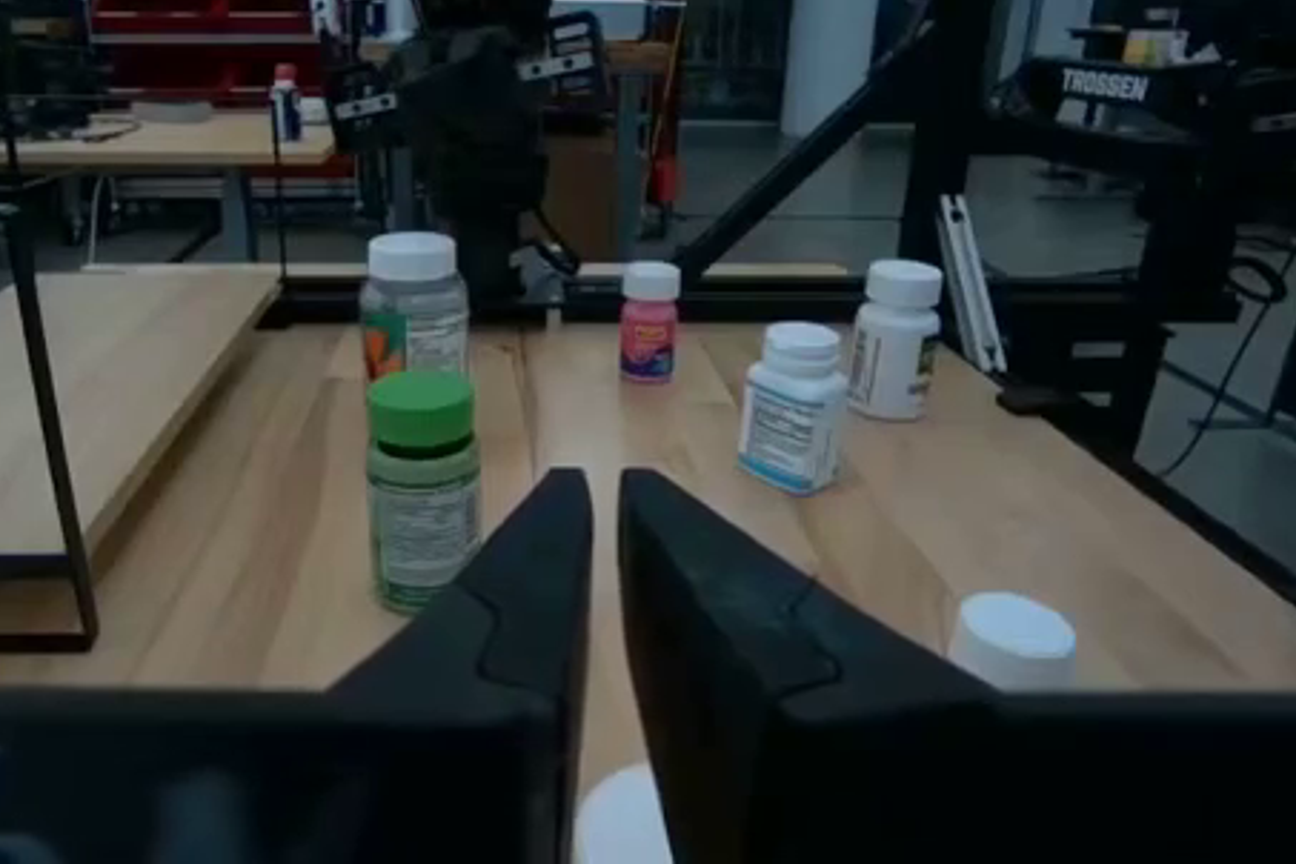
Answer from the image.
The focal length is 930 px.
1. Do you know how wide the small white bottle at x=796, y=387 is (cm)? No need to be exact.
5cm
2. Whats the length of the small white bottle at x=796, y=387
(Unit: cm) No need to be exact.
9cm
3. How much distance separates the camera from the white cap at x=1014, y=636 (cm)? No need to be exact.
28cm
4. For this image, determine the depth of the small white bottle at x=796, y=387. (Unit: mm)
488mm
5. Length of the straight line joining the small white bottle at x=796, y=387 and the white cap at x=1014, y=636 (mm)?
218mm
